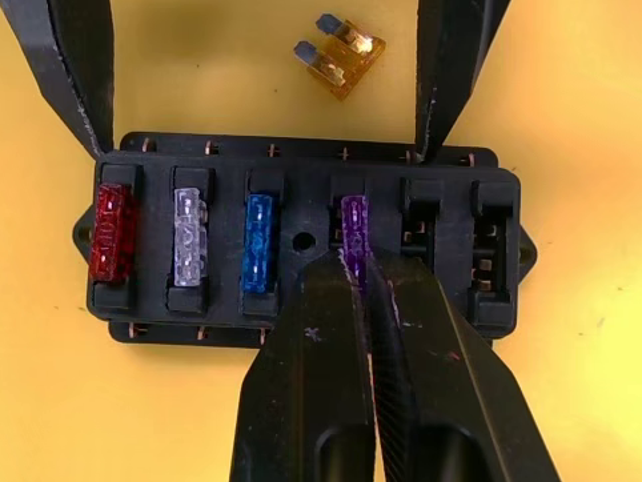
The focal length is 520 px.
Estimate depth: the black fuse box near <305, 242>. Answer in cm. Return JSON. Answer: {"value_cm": 11.0}
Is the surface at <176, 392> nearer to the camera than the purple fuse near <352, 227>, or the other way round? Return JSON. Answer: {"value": "purple fuse near <352, 227>"}
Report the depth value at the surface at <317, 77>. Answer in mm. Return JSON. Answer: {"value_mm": 132}
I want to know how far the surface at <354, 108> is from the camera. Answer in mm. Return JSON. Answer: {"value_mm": 134}
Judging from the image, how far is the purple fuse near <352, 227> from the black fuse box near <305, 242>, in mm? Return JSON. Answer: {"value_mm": 11}
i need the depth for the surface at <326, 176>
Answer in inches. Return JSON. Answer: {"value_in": 4.3}
